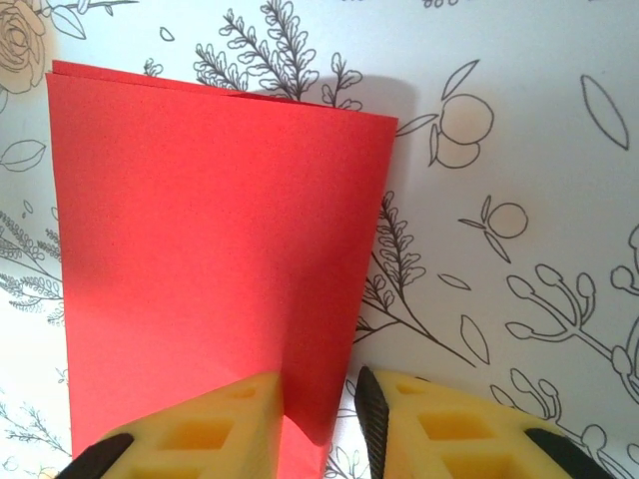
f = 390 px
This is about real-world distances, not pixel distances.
distance point (480,159) to point (554,246):
0.02 m.
distance point (318,395) to point (168,36):
0.09 m.
distance point (586,262) to point (514,41):
0.04 m.
closer: point (514,41) or point (86,366):
Point (514,41).
point (168,36) z-depth:
0.09 m.
